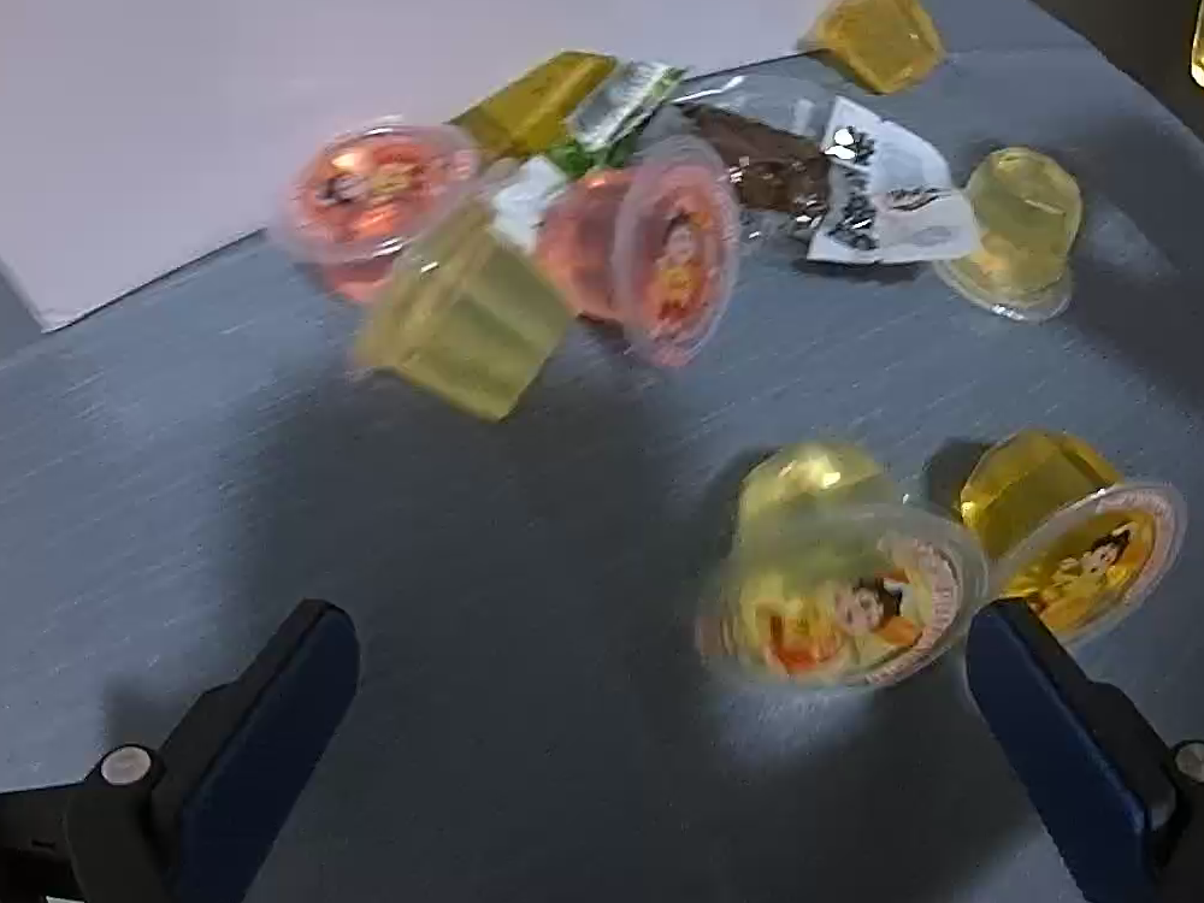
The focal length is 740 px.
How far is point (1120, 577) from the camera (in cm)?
11.9
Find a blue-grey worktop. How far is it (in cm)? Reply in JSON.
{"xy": [562, 702], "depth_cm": 11.8}
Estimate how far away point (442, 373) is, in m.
0.135
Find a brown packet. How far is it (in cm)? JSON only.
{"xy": [767, 166], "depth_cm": 18.1}
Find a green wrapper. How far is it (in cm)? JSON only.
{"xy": [623, 106], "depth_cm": 16.6}
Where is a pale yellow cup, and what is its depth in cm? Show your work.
Position in the image: (466, 323)
Opposite edges: (418, 388), (518, 249)
Span in pixels = sqrt((518 - 418)^2 + (388 - 249)^2) = 171 px
Actual span ≈ 3.2 cm
Depth = focal length * actual span / span in pixels = 740 * 3.2 / 171 = 13.8 cm
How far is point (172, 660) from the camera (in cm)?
11.1
